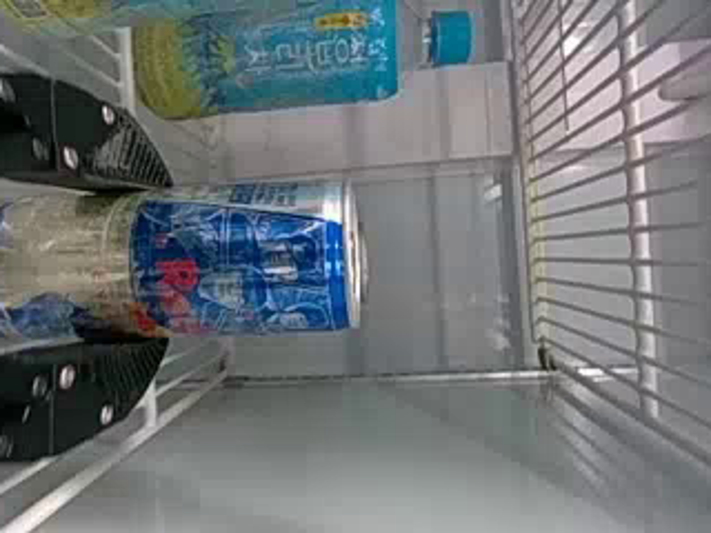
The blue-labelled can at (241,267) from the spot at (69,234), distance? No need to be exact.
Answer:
roughly 6 cm
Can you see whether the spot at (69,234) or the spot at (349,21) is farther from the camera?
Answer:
the spot at (349,21)
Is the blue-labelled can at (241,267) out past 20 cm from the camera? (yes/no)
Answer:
no
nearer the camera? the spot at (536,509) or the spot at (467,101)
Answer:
the spot at (536,509)
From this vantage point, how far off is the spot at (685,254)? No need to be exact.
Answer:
roughly 44 cm
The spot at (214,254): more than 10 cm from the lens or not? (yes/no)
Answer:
yes
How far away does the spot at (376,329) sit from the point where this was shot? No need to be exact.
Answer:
roughly 46 cm
